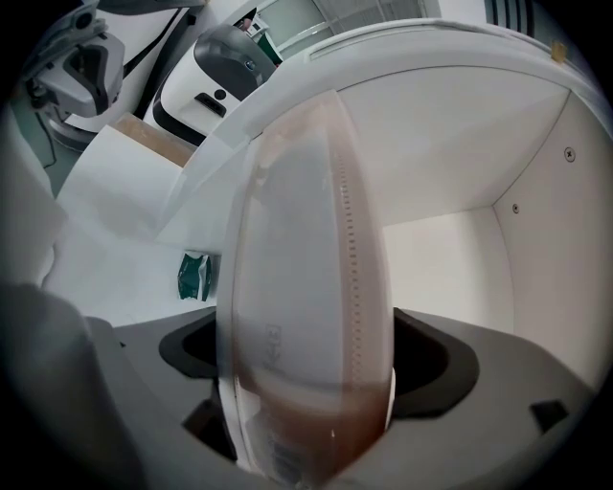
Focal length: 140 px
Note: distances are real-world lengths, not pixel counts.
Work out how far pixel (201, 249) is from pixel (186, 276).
Roughly 99 millimeters in a straight line.
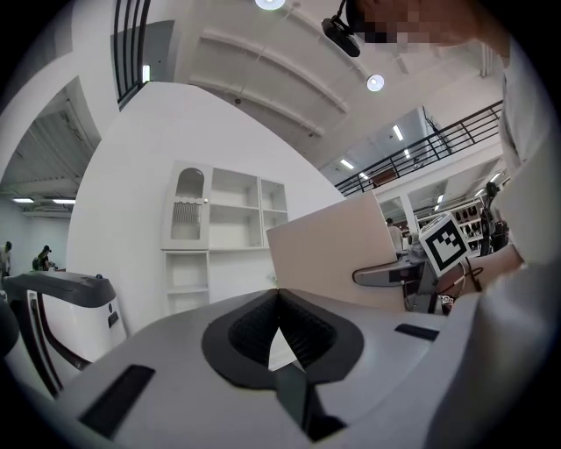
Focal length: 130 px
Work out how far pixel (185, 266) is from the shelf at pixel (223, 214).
Roughly 478 millimeters in a straight line.
